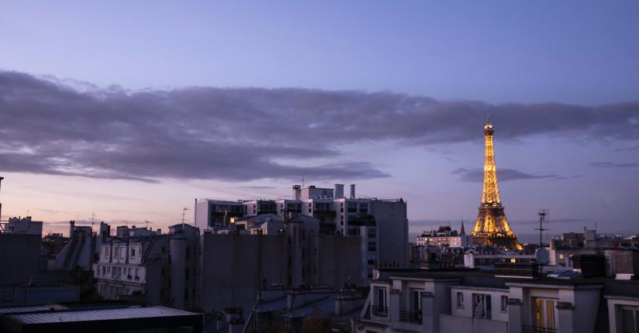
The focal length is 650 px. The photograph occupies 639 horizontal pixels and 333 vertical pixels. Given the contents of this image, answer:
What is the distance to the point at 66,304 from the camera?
128 feet

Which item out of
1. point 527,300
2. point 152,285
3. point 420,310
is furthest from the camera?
point 152,285

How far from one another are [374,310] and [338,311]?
9.36 metres

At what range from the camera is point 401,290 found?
1373 inches

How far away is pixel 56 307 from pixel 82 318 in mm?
6183

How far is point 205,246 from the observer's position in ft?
260

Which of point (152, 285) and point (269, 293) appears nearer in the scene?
point (269, 293)

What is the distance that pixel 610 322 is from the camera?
25.8m

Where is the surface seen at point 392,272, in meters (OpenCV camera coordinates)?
(4.34, 6.35, 38.91)

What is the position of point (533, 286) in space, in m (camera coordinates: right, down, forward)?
(9.10, 5.09, 27.80)

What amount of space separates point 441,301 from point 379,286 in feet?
17.4

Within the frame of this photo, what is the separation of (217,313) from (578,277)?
48.1 meters

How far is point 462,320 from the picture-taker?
30422mm

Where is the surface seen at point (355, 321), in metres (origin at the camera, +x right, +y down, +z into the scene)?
(2.11, 9.00, 37.84)

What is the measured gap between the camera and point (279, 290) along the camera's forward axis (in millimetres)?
60219

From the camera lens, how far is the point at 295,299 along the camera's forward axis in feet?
171

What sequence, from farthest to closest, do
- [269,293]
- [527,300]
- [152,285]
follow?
1. [152,285]
2. [269,293]
3. [527,300]

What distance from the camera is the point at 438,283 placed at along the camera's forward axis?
107 ft

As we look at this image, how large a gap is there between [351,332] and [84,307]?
1570 centimetres

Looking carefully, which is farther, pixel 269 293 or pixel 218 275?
pixel 218 275

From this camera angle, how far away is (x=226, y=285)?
262 feet

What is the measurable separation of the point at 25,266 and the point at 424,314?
40355 millimetres

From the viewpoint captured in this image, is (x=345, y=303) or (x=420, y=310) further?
(x=345, y=303)
